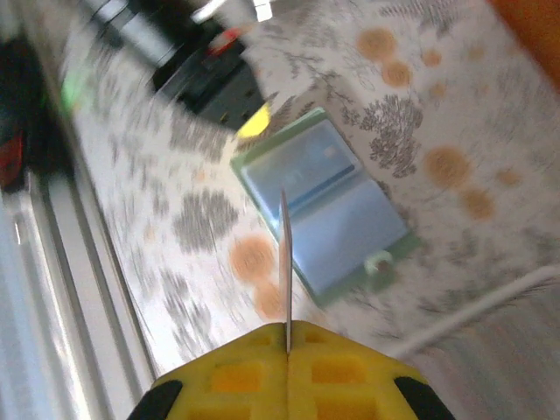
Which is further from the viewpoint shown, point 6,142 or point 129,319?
point 6,142

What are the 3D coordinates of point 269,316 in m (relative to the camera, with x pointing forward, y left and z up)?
(0.292, 0.011, -0.091)

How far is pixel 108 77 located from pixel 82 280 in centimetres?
21.8

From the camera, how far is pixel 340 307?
0.946 ft

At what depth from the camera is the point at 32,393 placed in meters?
0.29

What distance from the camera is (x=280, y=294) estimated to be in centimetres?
29.6

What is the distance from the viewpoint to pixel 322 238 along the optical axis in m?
0.29

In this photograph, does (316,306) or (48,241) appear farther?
(48,241)

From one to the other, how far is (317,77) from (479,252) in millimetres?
223

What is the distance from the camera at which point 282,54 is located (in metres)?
0.36

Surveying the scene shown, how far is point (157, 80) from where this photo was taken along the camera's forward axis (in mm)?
220

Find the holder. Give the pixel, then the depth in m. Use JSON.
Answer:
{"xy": [325, 206], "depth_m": 0.299}

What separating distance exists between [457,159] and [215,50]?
231mm

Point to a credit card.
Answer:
(285,262)

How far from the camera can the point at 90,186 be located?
340mm

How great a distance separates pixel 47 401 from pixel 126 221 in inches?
6.53

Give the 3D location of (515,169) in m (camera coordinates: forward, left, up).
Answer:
(0.303, -0.209, 0.036)

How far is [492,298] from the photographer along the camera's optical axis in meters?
0.24

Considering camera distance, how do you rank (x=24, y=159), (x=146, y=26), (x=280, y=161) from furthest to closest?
(x=24, y=159) → (x=280, y=161) → (x=146, y=26)
